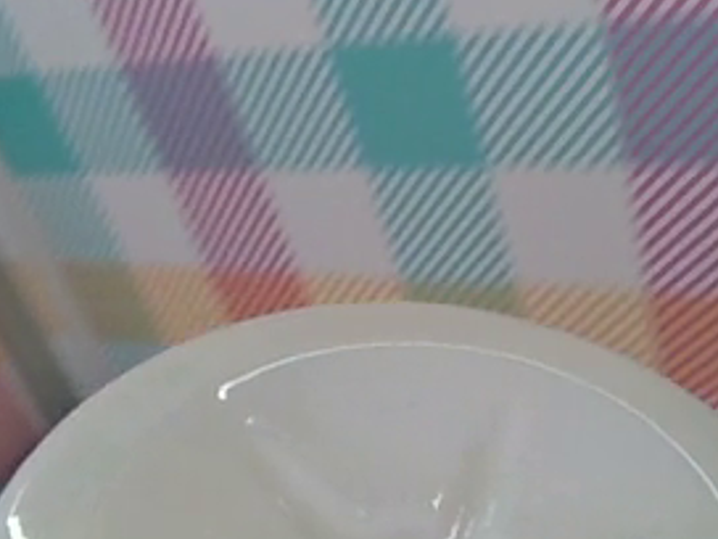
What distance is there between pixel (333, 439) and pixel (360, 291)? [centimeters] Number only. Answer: 67.1
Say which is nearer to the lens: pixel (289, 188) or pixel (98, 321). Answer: pixel (289, 188)
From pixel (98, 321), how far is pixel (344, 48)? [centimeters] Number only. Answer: 41.5
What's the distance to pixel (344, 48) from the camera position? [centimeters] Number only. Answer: 63.4
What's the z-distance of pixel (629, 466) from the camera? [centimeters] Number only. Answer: 8.2
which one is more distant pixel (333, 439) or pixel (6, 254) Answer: pixel (6, 254)
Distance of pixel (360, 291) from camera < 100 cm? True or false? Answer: true
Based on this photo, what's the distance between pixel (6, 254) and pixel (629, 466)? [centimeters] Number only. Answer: 92.0
